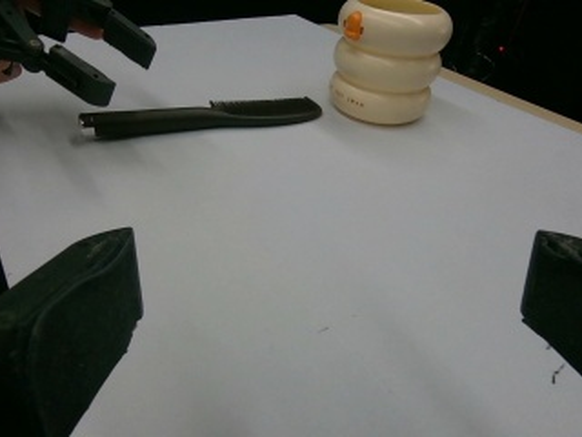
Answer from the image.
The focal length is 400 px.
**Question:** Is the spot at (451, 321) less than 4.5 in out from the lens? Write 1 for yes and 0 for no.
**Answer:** 0

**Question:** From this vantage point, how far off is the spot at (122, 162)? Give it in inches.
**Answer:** approx. 11.8 in

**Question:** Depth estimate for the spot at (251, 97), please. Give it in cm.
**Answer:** approx. 41.3 cm

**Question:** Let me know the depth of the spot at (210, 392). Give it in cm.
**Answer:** approx. 16.8 cm

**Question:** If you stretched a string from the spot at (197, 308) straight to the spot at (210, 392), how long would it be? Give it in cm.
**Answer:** approx. 4.5 cm

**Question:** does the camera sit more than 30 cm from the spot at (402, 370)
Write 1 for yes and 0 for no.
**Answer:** 0

